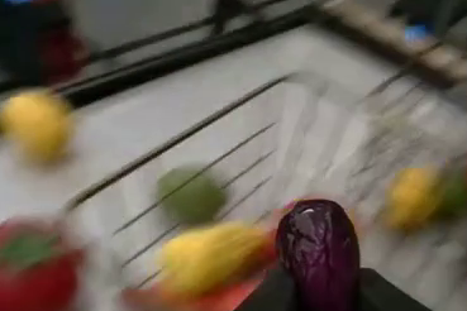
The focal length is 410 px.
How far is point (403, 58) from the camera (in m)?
0.675
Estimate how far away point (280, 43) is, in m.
0.637
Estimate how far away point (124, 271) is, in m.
0.318
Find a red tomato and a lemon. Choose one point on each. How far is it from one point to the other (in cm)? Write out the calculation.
Red tomato: pixel (14, 271), depth ≈ 23.2 cm
Lemon: pixel (32, 118), depth ≈ 34.3 cm
Offset across the image ≈ 12.9 cm
Depth offset = 34.3 − 23.2 = 11.1 cm
Distance = √(offset across the image² + depth offset²) = √(12.9² + 11.1²) = 17.0 cm
